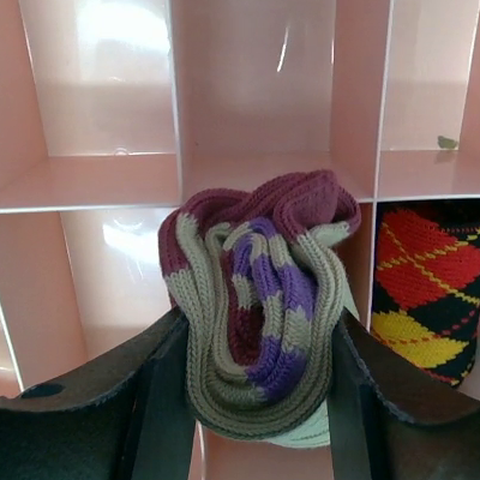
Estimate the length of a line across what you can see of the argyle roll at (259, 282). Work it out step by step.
Real size ≈ 6.8 cm
Edge pixels: (259, 187), (259, 439)
Apparent size = 439 - 187 = 252 px
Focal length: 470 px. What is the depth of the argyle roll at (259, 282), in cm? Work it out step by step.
Depth = focal length × real size / apparent size = 470 × 6.8 / 252 = 12.7 cm
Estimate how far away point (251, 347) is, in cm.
12.1
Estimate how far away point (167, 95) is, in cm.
19.0
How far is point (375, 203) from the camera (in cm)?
15.1
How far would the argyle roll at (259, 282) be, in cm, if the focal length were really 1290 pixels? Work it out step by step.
Depth = focal length × real size / apparent size = 1290 × 6.8 / 252 = 34.8 cm
